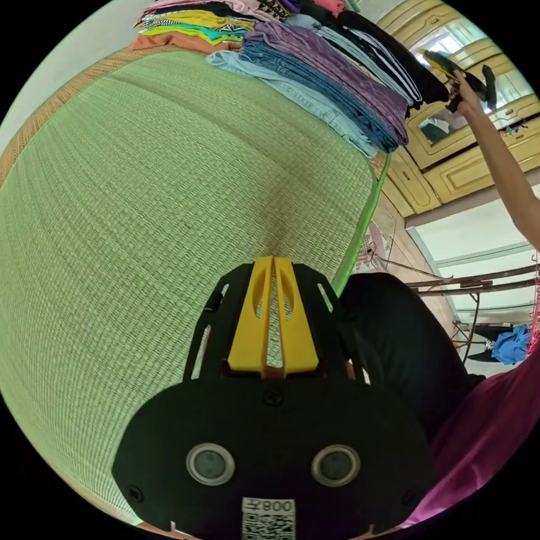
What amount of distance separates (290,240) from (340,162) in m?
0.243

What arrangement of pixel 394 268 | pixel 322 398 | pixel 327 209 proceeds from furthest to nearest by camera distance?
pixel 394 268, pixel 327 209, pixel 322 398

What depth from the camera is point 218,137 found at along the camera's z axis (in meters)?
0.249

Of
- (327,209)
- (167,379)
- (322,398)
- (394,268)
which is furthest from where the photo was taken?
(394,268)

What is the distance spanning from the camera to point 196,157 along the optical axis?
235 mm

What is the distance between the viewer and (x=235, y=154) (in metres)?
0.256

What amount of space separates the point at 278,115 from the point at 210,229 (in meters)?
0.310

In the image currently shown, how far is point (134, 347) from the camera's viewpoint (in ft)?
0.592

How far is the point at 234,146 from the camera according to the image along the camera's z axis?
0.842ft

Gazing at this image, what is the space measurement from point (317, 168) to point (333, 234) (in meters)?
0.140

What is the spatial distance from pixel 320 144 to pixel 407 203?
1735mm

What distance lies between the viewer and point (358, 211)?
322 millimetres

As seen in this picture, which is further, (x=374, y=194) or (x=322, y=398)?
(x=374, y=194)

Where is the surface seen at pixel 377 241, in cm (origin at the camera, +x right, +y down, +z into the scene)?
(94.8, -24.9, 136.1)

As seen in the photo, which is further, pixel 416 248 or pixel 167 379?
pixel 416 248

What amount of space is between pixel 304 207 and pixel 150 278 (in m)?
0.261

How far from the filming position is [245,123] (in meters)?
0.270

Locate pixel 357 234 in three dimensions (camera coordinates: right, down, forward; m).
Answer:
(0.171, -0.069, 0.312)

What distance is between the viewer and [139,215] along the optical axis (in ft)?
0.661

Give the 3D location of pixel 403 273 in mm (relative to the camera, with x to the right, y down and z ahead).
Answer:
(1308, 43, 1419)

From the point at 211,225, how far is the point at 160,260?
0.085 m

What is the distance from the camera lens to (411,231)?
152.8cm

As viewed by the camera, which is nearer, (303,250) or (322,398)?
(322,398)
